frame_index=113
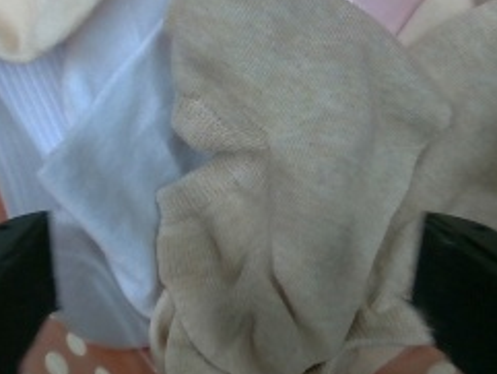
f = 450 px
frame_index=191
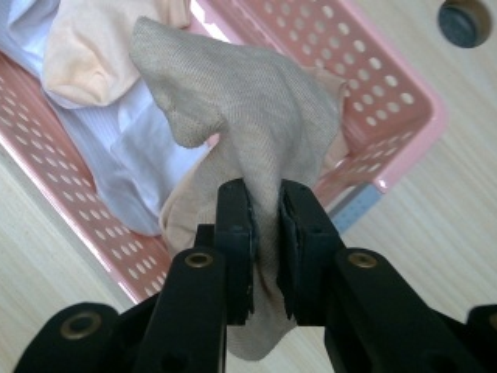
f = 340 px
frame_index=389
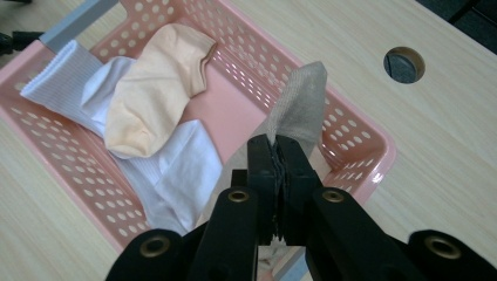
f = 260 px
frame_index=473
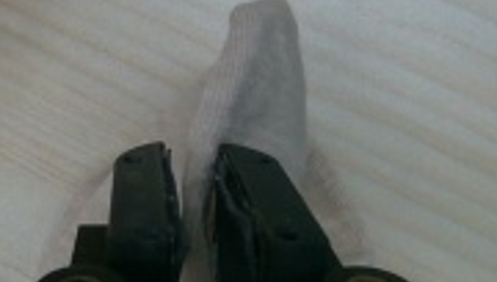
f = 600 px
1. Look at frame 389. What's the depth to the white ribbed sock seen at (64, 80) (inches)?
about 9.8 in
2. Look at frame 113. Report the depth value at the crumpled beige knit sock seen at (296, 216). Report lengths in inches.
about 5.0 in
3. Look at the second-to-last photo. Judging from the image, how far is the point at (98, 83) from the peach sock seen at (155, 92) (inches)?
about 2.5 in
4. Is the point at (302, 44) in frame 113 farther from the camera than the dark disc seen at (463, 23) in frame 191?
no
